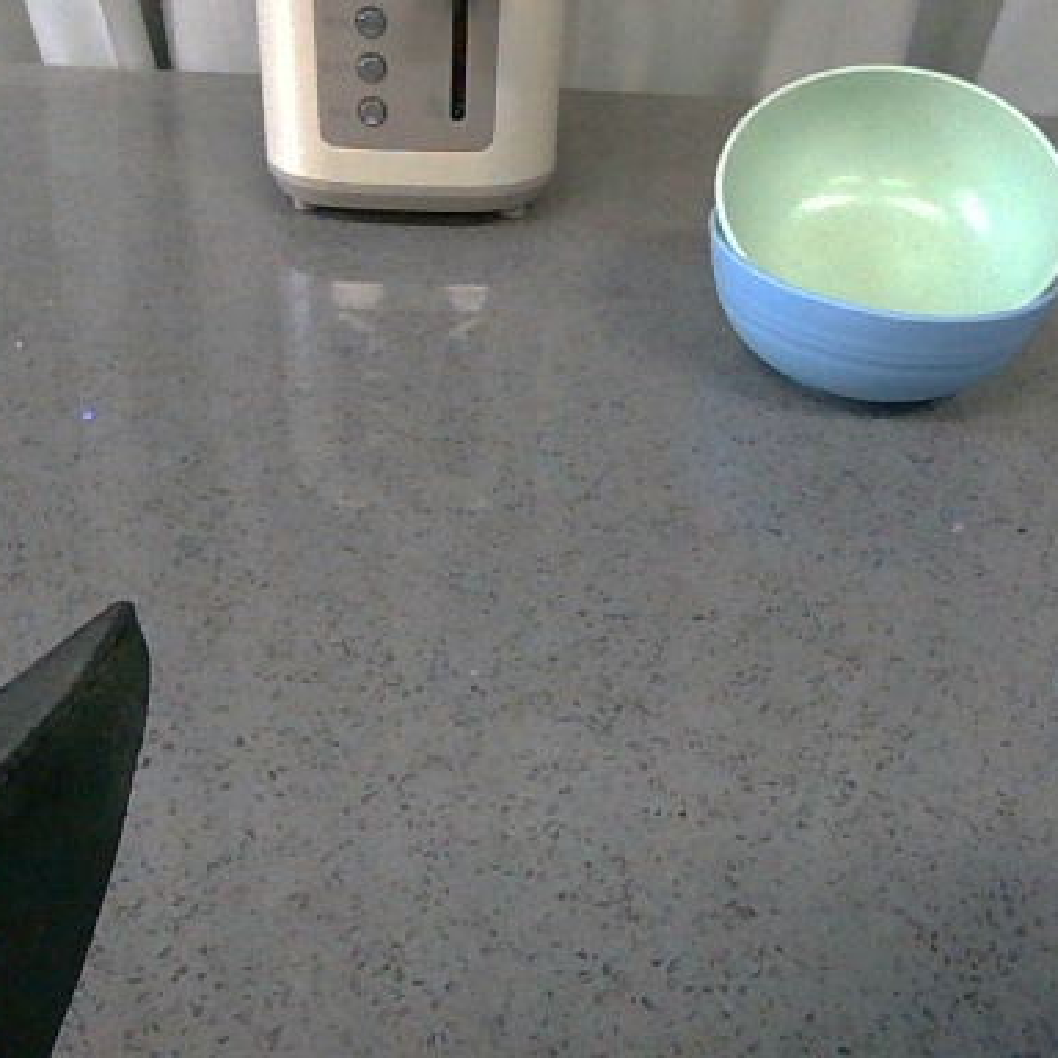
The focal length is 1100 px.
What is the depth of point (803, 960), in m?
0.24
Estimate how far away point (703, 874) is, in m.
0.26
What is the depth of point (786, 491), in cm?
38.2
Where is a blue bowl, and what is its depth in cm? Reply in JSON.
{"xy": [838, 348], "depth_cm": 39.2}
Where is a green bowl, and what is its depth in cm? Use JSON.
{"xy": [883, 188], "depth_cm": 47.2}
